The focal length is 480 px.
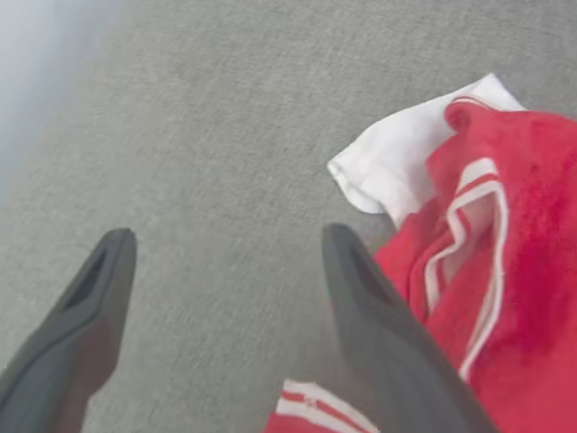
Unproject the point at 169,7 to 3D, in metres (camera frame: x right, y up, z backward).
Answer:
(-0.080, 0.141, -0.308)

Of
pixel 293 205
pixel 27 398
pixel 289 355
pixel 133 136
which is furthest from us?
pixel 133 136

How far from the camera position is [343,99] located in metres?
0.256

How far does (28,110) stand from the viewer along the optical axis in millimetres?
438

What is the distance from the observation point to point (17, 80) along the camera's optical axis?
1.362 feet

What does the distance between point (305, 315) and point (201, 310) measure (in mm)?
51

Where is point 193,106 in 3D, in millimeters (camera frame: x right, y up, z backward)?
(-56, 65, -272)

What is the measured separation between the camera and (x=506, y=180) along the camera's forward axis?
183mm

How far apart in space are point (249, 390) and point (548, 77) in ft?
0.699

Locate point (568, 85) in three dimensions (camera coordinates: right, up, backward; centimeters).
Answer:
(14.0, 6.6, -24.3)

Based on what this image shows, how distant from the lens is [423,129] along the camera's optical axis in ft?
0.769

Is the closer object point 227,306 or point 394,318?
point 394,318

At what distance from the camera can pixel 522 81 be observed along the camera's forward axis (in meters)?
0.247

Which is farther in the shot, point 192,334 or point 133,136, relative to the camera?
point 133,136

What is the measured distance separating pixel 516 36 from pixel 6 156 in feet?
1.415

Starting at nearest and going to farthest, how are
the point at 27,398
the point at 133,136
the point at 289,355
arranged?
1. the point at 27,398
2. the point at 289,355
3. the point at 133,136

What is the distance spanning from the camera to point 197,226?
0.244m

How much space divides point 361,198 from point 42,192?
189 mm

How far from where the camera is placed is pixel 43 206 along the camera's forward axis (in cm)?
27.1

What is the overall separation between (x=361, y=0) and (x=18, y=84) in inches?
12.84

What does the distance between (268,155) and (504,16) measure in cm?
14.9

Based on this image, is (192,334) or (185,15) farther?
(185,15)

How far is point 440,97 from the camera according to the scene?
240 mm
